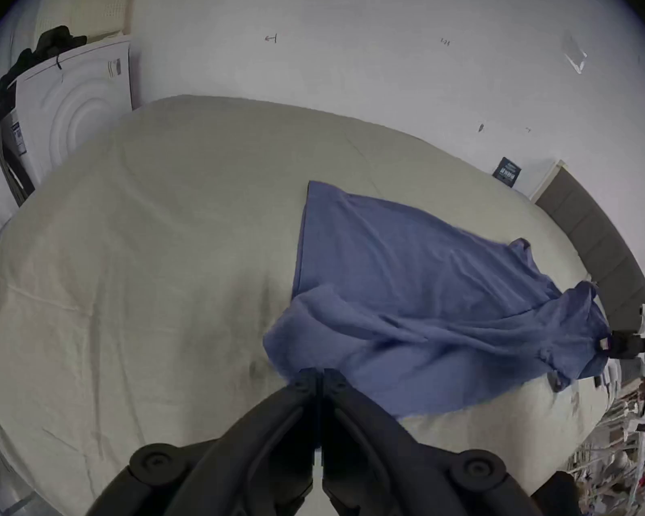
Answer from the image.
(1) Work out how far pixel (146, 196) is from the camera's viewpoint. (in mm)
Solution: Its depth is about 275 mm.
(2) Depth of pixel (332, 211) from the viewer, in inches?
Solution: Maybe 13.0 in.
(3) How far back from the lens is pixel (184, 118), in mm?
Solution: 509 mm from the camera.
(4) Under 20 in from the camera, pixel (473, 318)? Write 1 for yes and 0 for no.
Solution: 1
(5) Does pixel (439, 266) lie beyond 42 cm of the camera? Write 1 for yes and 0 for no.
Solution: 0
